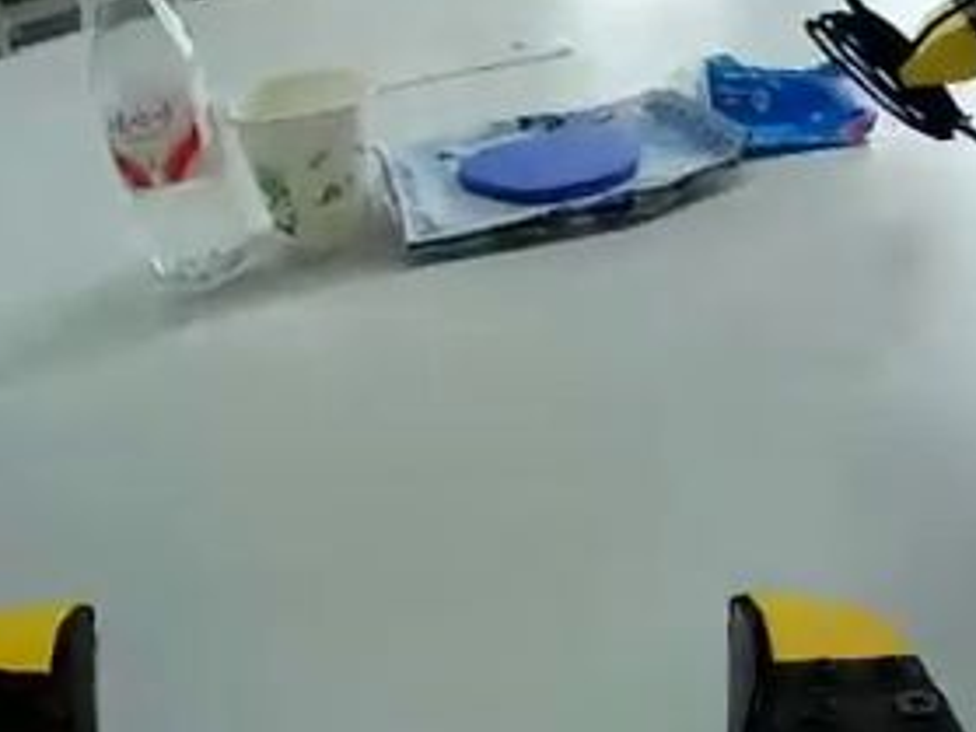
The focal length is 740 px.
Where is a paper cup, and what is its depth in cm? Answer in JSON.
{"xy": [299, 124], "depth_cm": 34.1}
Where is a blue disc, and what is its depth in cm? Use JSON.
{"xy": [564, 166], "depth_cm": 40.9}
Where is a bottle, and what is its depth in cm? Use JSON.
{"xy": [166, 141], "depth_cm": 32.8}
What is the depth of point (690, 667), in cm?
18.3
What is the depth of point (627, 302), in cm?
32.4
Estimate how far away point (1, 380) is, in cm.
33.8
